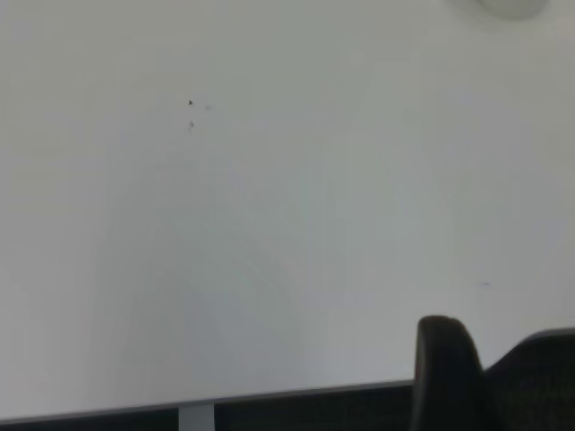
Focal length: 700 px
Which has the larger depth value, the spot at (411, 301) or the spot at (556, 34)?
The spot at (556, 34)
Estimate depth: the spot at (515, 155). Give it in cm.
Around 53.8 cm
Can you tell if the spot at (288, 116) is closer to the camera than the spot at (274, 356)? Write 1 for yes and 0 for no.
0
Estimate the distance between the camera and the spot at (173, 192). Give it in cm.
Around 52.9 cm
